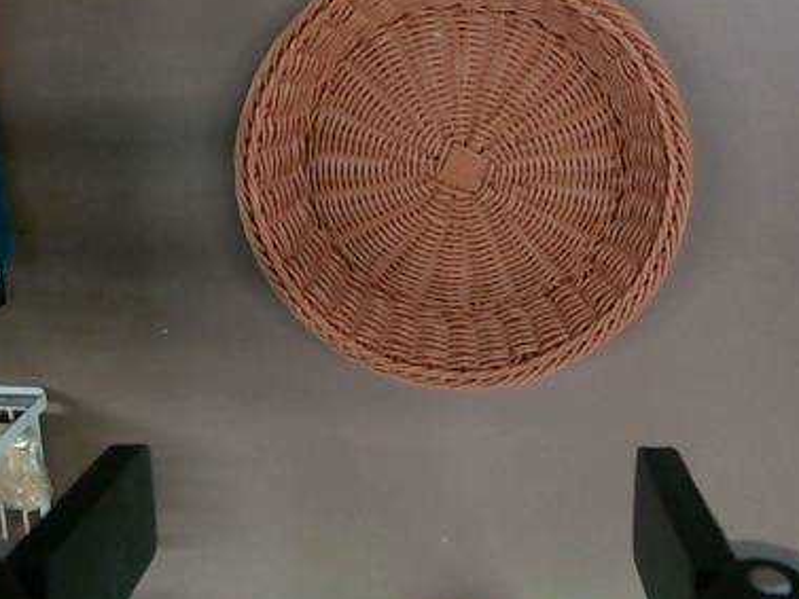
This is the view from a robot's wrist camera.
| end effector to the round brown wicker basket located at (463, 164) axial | 409 mm |
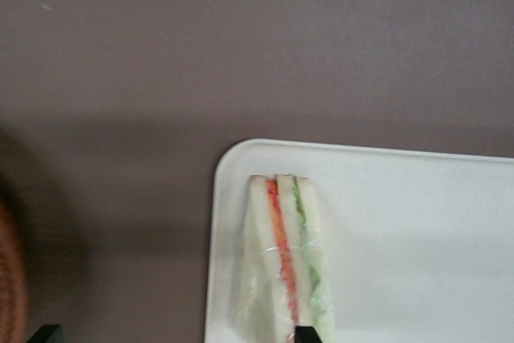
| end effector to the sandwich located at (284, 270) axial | 125 mm |
